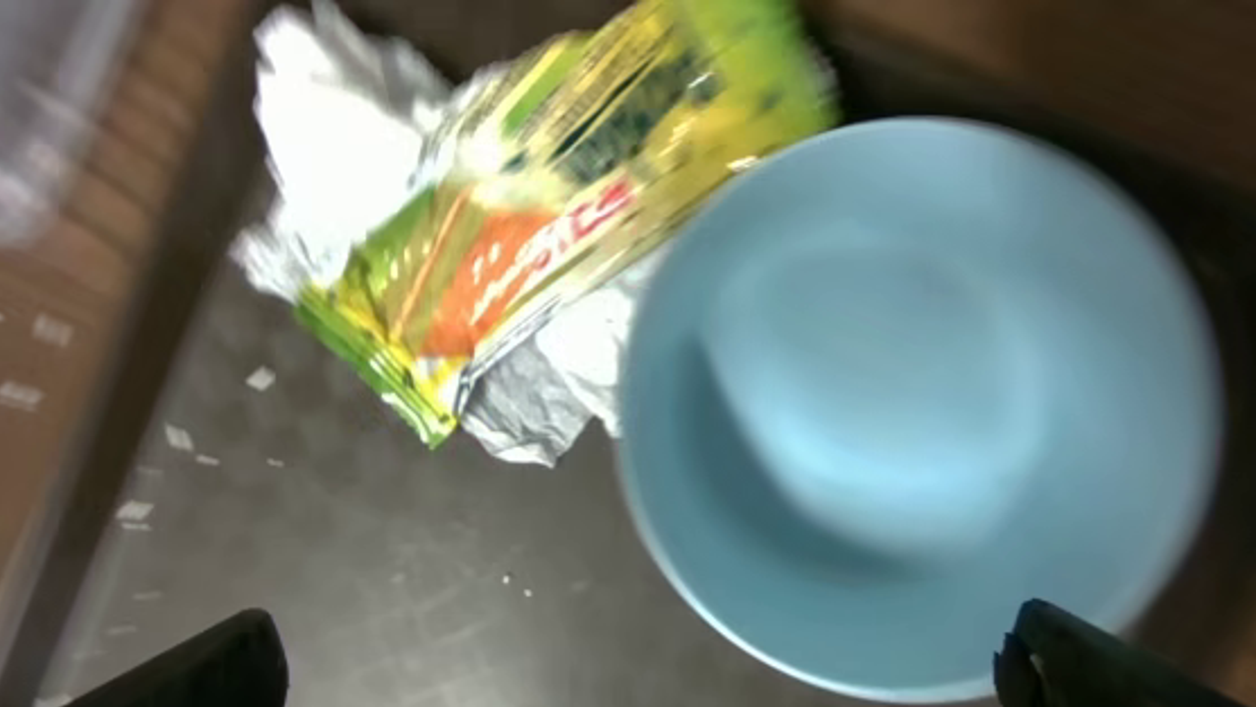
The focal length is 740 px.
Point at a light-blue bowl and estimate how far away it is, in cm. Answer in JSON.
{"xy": [925, 396], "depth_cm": 19.5}
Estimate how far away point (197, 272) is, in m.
0.213
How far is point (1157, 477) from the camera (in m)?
0.152
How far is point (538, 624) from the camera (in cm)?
20.6
